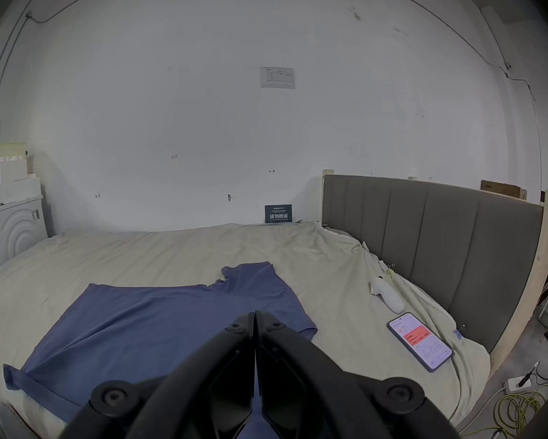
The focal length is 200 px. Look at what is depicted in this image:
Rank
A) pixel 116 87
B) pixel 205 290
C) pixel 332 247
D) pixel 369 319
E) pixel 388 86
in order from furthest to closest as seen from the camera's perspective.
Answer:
pixel 388 86 → pixel 116 87 → pixel 332 247 → pixel 205 290 → pixel 369 319

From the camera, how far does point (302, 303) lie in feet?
1.528

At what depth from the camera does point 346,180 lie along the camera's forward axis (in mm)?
900

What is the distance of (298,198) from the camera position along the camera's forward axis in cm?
129.5

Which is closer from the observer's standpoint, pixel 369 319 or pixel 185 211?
pixel 369 319

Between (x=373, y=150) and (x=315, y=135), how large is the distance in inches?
17.98

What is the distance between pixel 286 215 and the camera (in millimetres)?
1305

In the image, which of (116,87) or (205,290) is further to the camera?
(116,87)

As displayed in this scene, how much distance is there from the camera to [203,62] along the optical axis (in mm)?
991

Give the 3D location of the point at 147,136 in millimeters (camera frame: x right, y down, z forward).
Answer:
(-795, -539, 1043)

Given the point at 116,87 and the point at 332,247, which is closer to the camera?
the point at 332,247

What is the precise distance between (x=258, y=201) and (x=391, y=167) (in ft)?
3.434

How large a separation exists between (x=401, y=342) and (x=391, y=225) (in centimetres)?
37.0

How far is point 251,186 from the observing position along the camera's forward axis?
1.230 m

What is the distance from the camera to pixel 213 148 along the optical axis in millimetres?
1141

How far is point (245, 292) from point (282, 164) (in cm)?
90.9

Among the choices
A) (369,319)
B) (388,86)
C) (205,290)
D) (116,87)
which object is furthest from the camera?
(388,86)

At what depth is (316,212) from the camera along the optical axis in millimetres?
1335

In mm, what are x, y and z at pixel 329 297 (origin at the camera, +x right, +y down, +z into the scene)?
(146, 199, 483)

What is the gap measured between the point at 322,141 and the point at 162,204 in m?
1.112

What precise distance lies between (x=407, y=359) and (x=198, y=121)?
1.393 meters

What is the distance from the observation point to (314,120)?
1199mm

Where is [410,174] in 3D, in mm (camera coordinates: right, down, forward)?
(1122, -371, 1395)
